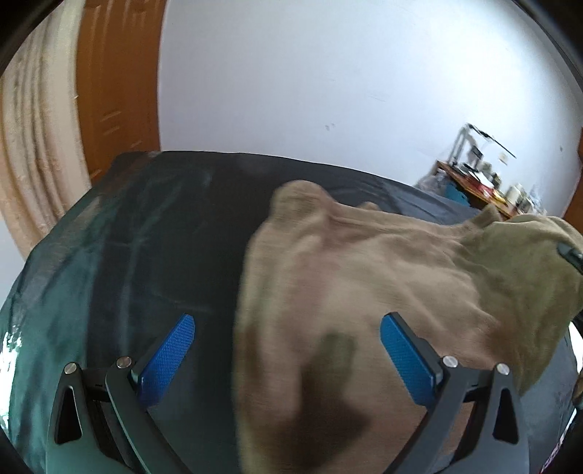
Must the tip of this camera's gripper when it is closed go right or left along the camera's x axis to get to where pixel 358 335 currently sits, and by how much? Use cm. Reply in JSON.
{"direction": "right", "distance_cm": 4.7}

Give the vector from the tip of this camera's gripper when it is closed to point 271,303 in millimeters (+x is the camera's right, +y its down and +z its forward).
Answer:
(-12, 3, 21)

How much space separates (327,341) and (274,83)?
52.40 inches

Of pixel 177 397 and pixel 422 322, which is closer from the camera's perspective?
pixel 177 397

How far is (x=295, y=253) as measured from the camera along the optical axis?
174mm

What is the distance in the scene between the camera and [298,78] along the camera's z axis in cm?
100.4

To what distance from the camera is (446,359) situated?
63 mm

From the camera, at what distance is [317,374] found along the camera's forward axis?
0.125 metres

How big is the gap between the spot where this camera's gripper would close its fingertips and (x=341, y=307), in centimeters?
4.8

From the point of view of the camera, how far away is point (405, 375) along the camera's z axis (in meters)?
0.076

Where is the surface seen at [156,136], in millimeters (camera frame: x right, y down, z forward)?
(-824, -696, 1085)

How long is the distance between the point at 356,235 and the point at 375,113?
135.0 centimetres

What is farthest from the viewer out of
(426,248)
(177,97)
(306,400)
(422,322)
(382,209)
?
(177,97)

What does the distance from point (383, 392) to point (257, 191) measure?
290mm

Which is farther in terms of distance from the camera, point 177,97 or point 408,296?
point 177,97

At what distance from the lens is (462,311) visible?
0.160m

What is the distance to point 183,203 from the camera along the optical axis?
27.6 centimetres

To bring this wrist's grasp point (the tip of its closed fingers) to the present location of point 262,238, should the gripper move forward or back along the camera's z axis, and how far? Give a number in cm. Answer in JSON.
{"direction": "forward", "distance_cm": 6.7}

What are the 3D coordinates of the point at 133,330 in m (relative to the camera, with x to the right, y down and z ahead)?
(-0.133, 0.070, 0.148)

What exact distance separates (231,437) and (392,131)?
1.635 metres

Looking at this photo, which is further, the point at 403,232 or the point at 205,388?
the point at 403,232

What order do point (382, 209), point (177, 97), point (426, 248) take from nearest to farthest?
1. point (426, 248)
2. point (382, 209)
3. point (177, 97)

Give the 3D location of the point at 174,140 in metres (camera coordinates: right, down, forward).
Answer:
(-0.732, -0.690, 1.171)

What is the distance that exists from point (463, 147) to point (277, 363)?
1.976 metres

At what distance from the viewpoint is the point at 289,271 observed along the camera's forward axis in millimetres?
165

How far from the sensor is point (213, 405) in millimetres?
119

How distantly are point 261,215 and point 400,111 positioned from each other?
4.734 feet
